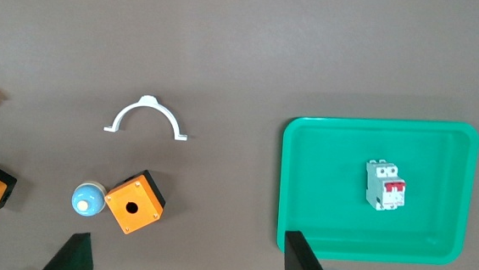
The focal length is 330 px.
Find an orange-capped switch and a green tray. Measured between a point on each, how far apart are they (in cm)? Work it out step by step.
Orange-capped switch: pixel (135, 201), depth ≈ 56.7 cm
Green tray: pixel (327, 151), depth ≈ 59.9 cm
Gap across the image ≈ 35.4 cm
Depth gap = 59.9 - 56.7 = 3.2 cm
Straight-line distance = sqrt(gap across the image^2 + depth gap^2) = sqrt(35.4^2 + 3.2^2) = 35.5 cm
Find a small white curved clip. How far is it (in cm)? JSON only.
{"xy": [148, 100], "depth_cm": 58.7}
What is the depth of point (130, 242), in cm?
65.0
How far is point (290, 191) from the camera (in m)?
0.61
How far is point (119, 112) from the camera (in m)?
0.61
